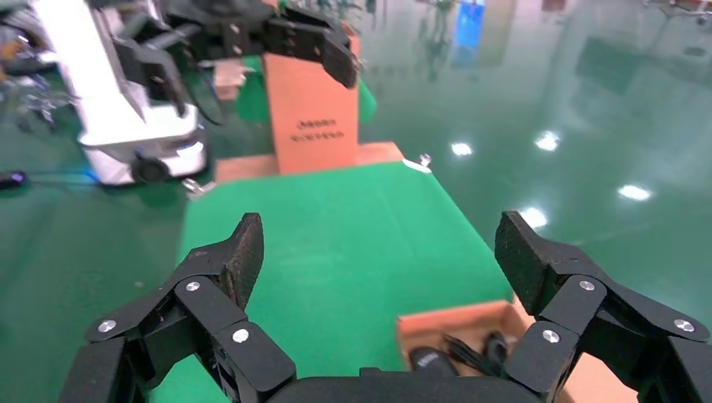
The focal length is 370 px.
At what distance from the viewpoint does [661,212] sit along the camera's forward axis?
1696 millimetres

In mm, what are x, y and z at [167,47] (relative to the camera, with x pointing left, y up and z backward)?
(347, 287, -660)

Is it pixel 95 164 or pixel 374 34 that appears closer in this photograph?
pixel 95 164

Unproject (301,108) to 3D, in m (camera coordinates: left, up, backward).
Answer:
(0.255, 0.429, -1.626)

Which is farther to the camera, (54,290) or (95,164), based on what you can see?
(95,164)

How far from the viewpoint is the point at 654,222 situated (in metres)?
1.637

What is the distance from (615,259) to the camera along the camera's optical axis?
1462mm

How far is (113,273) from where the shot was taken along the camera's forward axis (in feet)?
4.991

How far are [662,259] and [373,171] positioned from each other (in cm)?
134.0

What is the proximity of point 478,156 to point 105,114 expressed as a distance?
1.976m

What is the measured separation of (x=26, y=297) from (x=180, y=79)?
1.342 m

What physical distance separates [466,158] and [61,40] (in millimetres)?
2020

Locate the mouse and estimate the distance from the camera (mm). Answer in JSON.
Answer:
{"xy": [427, 361], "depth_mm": 484}

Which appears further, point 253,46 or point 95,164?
point 95,164

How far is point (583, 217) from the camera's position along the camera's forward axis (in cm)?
166.2

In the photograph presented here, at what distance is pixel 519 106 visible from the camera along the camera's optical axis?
8.635 feet

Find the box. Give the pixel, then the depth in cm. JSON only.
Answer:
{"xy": [470, 324], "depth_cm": 55.9}

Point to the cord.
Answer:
(476,357)

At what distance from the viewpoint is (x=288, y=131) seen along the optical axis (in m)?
1.683

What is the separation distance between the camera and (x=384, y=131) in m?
2.319
